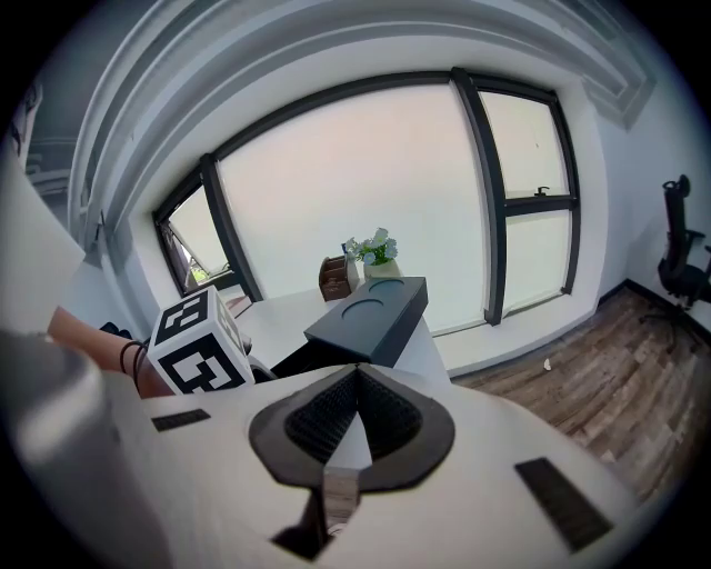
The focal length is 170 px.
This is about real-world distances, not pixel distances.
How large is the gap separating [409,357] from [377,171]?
0.925 m

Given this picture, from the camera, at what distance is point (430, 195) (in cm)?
84.4

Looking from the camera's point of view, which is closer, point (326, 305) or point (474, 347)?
point (326, 305)

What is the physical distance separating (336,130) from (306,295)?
0.911 m

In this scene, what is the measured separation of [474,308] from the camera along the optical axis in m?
1.099

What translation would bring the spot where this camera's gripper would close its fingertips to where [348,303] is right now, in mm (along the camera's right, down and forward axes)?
(-14, -10, 244)

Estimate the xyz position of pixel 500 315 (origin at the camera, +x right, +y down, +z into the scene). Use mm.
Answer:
(1033, 230, 993)

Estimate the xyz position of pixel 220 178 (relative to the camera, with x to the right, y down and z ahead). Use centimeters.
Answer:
(-93.5, -71.5, 83.7)

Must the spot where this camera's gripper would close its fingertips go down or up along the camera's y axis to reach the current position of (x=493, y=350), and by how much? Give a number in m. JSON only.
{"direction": "down", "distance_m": 0.374}

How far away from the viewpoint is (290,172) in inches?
33.17

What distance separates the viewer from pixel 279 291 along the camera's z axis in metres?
1.146

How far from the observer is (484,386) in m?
0.751

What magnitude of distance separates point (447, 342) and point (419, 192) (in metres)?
0.991

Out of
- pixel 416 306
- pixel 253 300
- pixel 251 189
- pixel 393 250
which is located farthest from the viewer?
pixel 253 300

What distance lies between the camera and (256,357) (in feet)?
1.193

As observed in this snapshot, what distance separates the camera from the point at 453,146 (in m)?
0.720

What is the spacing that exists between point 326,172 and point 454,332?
136.5 centimetres

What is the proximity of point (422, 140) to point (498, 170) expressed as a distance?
0.458 metres

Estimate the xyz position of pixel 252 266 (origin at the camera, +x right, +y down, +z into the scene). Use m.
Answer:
(-0.751, -0.123, 1.078)

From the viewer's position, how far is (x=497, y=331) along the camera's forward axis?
96.8 centimetres

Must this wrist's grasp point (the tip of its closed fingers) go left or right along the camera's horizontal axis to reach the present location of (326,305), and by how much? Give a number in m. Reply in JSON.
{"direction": "left", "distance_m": 0.098}

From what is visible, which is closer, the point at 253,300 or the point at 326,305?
the point at 326,305

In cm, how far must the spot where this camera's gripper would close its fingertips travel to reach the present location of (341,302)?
26.0

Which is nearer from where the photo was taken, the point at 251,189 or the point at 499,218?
the point at 499,218

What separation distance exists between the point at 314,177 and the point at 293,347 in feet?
2.961

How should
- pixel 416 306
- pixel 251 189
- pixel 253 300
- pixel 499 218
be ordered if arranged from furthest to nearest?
pixel 253 300
pixel 251 189
pixel 499 218
pixel 416 306

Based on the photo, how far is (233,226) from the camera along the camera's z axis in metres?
0.965
